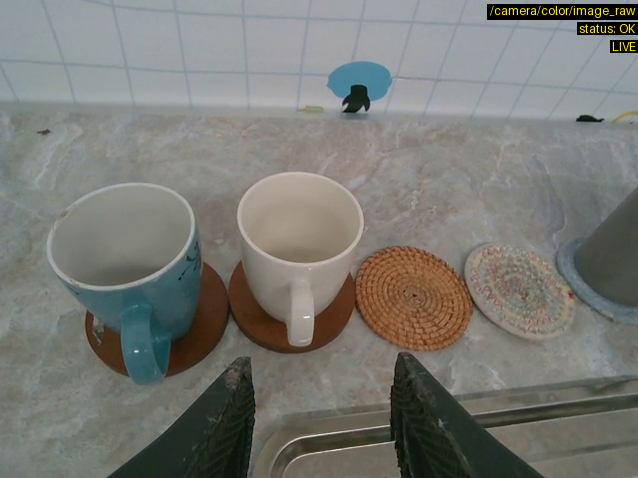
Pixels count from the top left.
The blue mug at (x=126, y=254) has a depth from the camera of eleven inches.
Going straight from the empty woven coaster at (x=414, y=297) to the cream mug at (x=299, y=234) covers five inches.
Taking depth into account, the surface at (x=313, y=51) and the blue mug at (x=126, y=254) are fourteen inches apart.
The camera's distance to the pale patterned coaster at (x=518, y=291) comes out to fourteen inches.
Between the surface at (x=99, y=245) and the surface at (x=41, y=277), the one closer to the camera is the surface at (x=99, y=245).
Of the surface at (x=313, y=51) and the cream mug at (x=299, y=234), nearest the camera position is the cream mug at (x=299, y=234).
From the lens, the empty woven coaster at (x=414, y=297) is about fourteen inches away.
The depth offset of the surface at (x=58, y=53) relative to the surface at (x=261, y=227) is seven inches.
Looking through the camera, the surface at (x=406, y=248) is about fifteen inches away.
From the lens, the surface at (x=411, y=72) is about twenty-one inches away.
